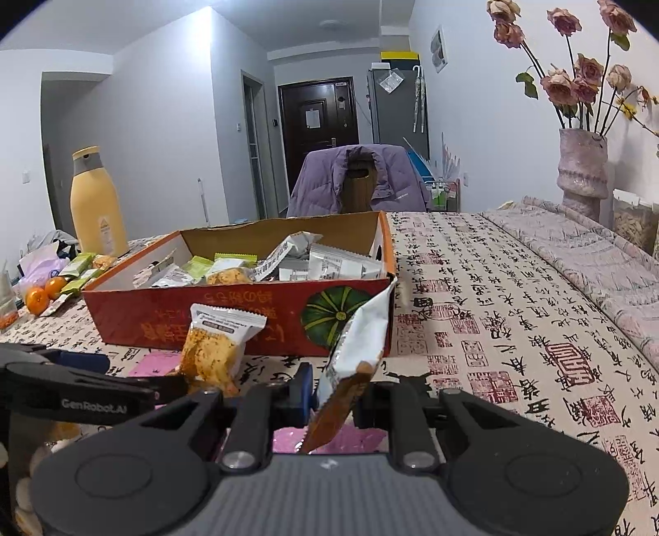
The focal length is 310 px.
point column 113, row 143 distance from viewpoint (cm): 243.3
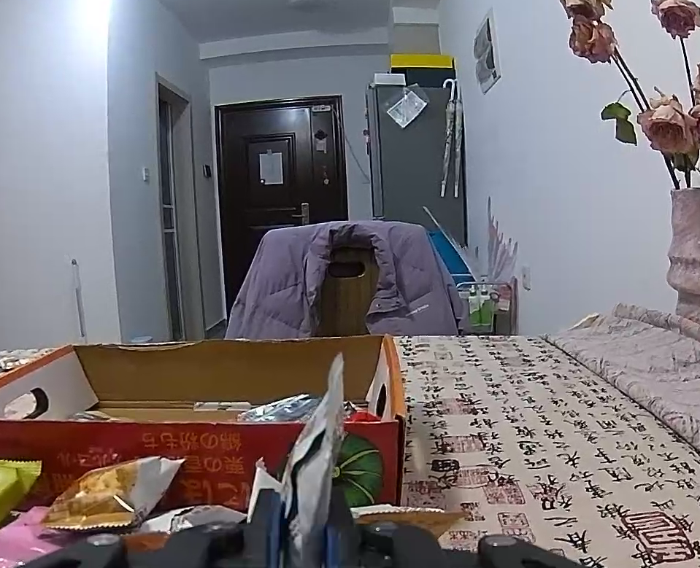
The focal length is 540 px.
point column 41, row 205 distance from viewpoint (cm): 274.9
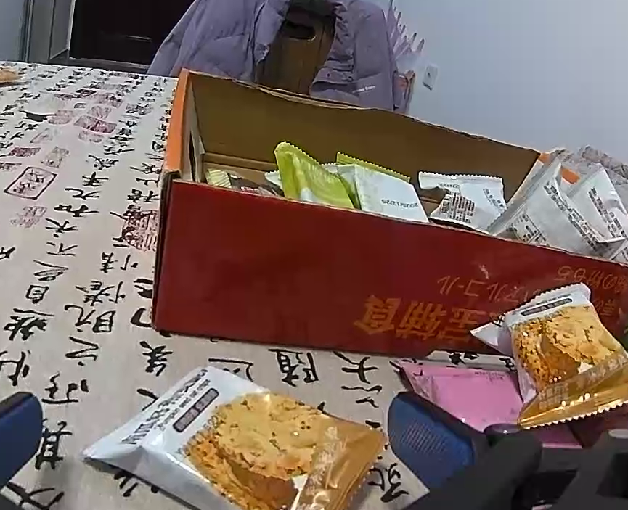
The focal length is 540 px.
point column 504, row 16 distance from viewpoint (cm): 152.3
